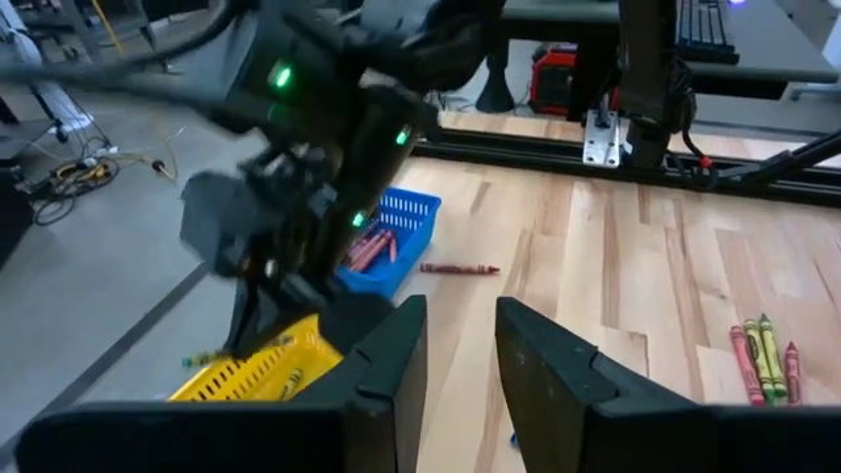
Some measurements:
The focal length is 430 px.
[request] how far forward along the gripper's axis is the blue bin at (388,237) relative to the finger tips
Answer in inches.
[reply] 15.9 in
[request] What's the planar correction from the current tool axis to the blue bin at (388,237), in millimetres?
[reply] left by 57 mm; down by 122 mm
